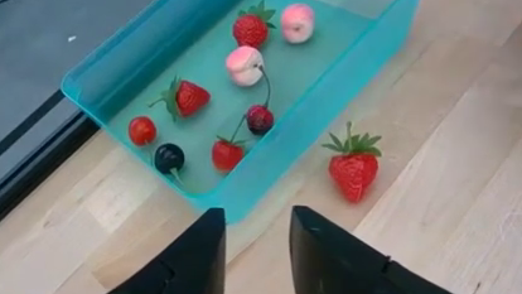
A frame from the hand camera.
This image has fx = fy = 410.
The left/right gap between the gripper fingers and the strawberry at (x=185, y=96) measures 3cm left.
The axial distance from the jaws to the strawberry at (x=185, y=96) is 25cm.
